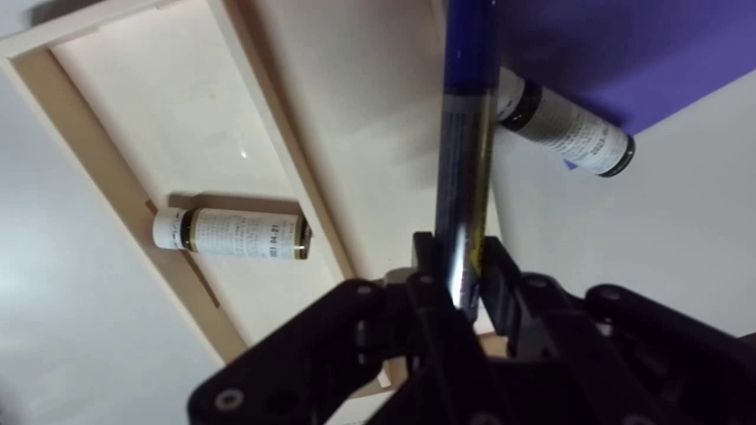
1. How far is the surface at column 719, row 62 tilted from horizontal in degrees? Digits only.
1
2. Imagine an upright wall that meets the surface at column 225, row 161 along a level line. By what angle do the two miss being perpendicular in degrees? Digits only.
1
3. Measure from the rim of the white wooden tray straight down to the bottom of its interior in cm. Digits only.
2
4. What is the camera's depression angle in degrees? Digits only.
58
